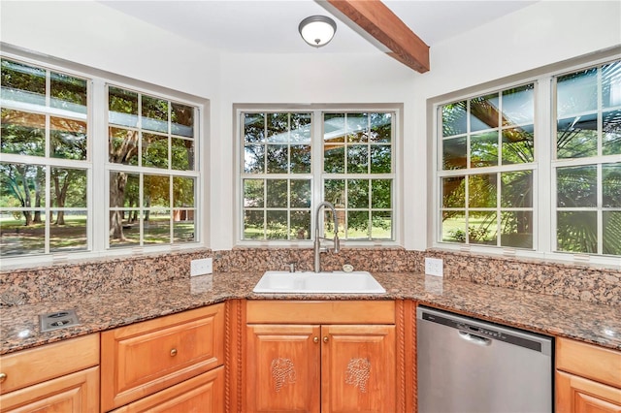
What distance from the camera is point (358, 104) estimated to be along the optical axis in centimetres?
219

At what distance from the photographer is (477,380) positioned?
1.35 meters

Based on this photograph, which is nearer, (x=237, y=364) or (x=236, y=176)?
(x=237, y=364)

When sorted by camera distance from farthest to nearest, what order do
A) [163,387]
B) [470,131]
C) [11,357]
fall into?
1. [470,131]
2. [163,387]
3. [11,357]

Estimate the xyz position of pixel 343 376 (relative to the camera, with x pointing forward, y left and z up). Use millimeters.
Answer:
(1577, -191, -970)

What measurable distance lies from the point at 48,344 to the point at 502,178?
2.61 metres

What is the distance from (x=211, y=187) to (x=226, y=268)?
2.10 feet

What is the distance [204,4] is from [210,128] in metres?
0.80

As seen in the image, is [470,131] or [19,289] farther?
[470,131]

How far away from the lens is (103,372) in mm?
1196

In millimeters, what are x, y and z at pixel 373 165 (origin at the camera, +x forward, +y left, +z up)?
(2320, -525, 346)

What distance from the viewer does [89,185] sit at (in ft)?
5.87

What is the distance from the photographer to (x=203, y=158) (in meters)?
2.22

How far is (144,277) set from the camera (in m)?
1.80

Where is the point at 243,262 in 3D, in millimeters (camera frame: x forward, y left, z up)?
(2160, 526, -435)

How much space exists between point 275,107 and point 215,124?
491mm

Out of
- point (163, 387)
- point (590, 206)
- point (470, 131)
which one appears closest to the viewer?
point (163, 387)

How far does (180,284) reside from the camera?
180 centimetres

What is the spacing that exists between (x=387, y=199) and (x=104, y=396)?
2.10 m

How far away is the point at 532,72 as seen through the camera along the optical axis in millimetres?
1745

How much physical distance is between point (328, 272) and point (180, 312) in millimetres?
1039

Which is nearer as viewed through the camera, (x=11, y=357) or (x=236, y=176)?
(x=11, y=357)

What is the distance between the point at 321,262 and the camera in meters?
2.16
